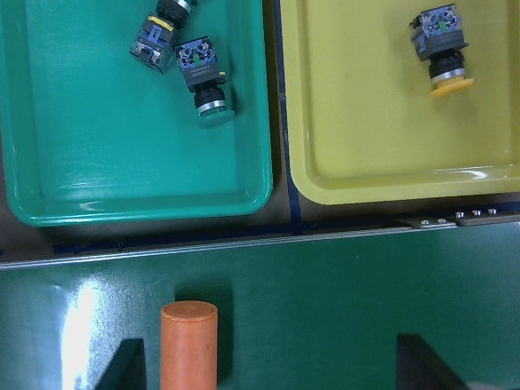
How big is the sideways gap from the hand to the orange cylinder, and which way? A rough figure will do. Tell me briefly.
5 cm left to line up with the orange cylinder.
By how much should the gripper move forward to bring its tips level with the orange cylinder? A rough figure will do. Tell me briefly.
Roughly 16 cm ahead of the tips.
